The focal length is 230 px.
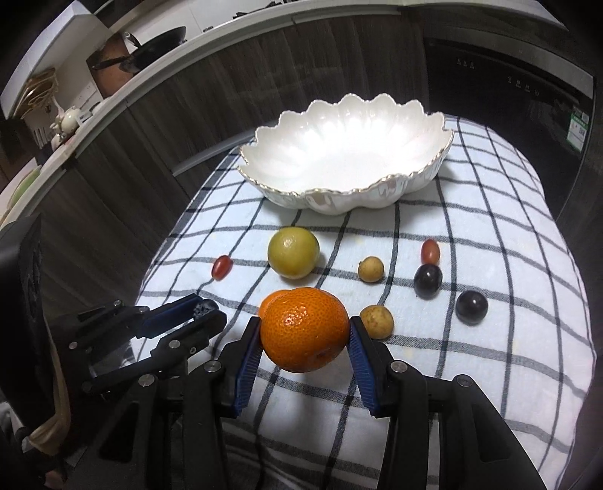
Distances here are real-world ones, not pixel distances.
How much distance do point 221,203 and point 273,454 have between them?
341 millimetres

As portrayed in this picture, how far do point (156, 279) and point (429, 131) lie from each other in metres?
0.44

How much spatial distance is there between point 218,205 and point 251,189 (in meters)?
0.06

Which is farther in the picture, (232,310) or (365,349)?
(232,310)

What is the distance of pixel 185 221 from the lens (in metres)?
0.35

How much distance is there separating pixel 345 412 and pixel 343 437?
0.02m

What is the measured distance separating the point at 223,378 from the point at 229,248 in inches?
9.01

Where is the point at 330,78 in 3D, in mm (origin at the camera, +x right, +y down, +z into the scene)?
(80, -583, 575)

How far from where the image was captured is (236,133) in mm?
684

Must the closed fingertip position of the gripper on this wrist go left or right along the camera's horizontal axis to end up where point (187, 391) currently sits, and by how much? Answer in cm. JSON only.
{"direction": "left", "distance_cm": 3.9}

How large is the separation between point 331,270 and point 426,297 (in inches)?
3.64

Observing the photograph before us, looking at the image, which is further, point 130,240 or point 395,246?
point 130,240

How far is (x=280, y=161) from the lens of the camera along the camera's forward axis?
1.108 ft

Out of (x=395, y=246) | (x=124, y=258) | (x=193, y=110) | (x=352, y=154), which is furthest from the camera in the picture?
(x=124, y=258)

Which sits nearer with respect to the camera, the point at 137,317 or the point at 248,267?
the point at 137,317

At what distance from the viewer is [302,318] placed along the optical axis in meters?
0.10

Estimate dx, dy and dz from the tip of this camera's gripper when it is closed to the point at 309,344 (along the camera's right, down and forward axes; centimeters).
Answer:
(0.1, 0.1, -3.2)

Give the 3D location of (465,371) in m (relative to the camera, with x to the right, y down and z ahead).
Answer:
(0.122, 0.085, 0.130)

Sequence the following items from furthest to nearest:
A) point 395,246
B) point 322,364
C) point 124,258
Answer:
point 124,258 > point 395,246 > point 322,364

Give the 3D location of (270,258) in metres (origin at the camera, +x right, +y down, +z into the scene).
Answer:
(-0.032, -0.001, 0.211)

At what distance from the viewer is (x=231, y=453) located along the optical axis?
0.14 m

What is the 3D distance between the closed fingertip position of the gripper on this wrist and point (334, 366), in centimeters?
6.4

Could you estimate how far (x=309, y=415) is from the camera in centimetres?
14.6

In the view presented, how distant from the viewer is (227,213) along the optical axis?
32.7cm

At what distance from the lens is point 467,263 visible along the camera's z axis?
0.594ft

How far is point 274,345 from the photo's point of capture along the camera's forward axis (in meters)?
0.10

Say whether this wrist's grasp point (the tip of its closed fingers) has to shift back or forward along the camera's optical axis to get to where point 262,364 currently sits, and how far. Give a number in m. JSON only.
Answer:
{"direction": "forward", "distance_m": 0.052}
